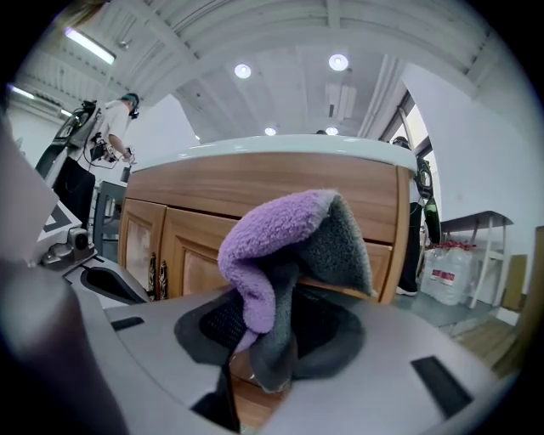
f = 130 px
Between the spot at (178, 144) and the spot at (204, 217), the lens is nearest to the spot at (204, 217).
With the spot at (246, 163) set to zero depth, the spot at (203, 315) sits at -81 mm.
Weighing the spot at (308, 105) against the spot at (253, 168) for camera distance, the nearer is the spot at (253, 168).
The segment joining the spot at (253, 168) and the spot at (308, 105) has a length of 5229 mm.
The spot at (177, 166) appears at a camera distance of 166 mm.
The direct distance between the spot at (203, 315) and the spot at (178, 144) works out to 4638 mm.
